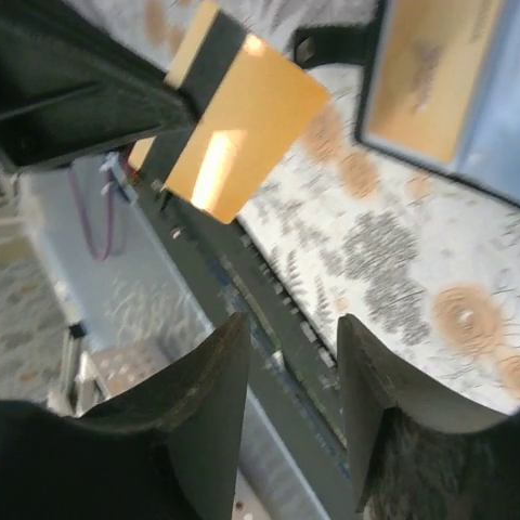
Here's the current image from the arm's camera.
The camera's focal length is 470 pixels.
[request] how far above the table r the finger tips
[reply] 5.3 inches.
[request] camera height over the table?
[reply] 8.9 inches.
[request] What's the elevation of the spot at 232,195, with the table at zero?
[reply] 4.3 inches.
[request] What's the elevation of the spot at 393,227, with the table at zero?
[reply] 0.0 inches.
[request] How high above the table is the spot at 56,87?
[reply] 6.3 inches.
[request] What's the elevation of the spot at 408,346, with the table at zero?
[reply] 0.0 inches.
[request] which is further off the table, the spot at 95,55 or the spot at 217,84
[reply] The spot at 95,55.
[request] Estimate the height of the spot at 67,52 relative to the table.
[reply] 6.2 inches.
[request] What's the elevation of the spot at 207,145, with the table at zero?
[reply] 4.6 inches.
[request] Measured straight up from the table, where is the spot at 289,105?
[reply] 4.0 inches.
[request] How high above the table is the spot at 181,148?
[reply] 4.8 inches.
